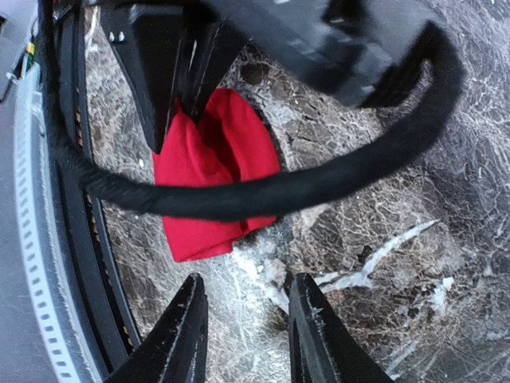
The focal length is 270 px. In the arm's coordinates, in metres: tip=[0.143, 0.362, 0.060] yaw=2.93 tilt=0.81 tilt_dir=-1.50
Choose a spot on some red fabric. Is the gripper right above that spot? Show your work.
Red fabric: pixel (229, 149)
Where the gripper would land: (280, 270)
Offset right in the image ≈ -0.024 m
Offset up in the image ≈ 0.061 m
Image right, in the arm's axes = (cos(yaw), sin(yaw)) = (cos(2.93), sin(2.93)) = (-0.978, 0.210)
Image up, in the arm's axes = (-sin(yaw), cos(yaw)) = (-0.210, -0.978)
Move = offset right · image right + offset up · image up = -0.024 · (-0.978, 0.210) + 0.061 · (-0.210, -0.978) = (0.011, -0.065) m
New position = tip + move = (0.143, 0.362) + (0.011, -0.065) = (0.154, 0.297) m
Distance to move = √(0.011² + (-0.065)²) = 0.066 m
Lined up (within 0.02 m)? 0.066 ≥ 0.02, so no
